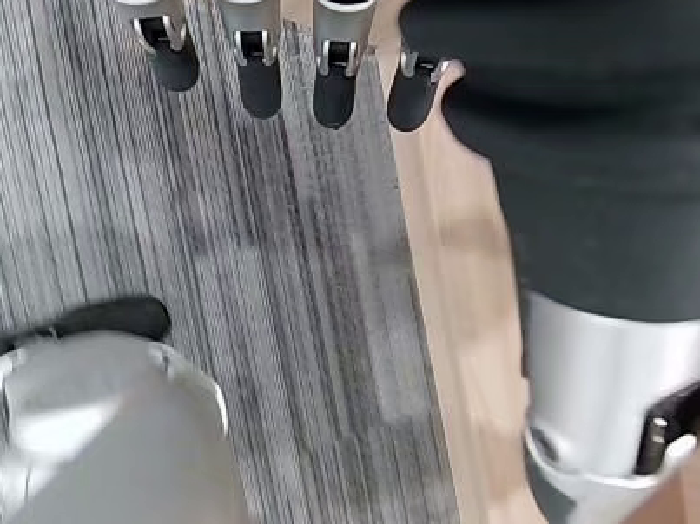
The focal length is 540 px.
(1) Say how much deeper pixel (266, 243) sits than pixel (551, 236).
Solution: 55.8 centimeters
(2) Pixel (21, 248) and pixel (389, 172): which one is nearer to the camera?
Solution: pixel (21, 248)
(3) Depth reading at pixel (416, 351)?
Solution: 71.8 centimeters
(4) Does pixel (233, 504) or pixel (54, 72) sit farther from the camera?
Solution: pixel (54, 72)
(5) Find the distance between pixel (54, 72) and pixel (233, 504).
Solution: 50.6 centimeters
